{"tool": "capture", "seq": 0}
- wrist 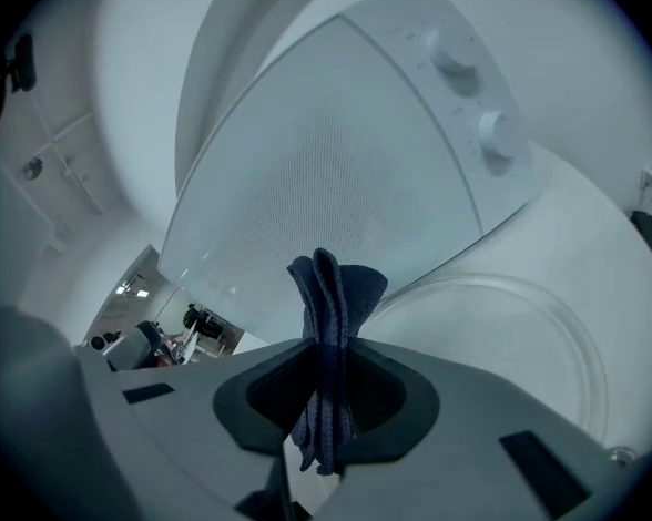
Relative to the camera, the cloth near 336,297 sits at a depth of 3.6 inches.
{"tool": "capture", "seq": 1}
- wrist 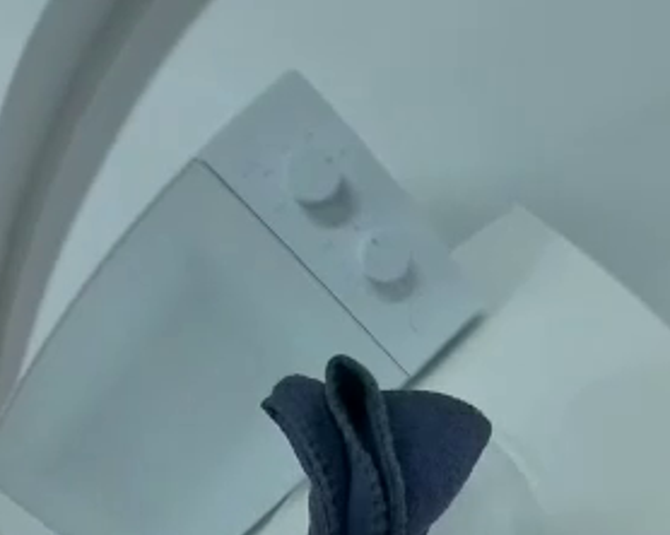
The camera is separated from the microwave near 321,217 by 10.8 inches.
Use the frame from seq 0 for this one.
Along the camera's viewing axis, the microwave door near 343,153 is 4.3 inches out.
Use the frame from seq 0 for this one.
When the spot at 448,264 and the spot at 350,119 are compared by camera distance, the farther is the spot at 448,264.
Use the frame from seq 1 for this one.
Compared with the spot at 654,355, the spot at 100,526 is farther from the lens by 3.9 inches.
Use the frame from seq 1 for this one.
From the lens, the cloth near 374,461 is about 3.3 inches away.
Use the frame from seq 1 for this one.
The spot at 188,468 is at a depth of 10.6 inches.
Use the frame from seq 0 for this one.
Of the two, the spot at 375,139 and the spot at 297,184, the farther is the spot at 297,184.
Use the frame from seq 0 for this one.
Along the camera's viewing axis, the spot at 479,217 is 5.0 inches out.
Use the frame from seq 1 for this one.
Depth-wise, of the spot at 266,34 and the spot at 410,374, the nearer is the spot at 410,374.
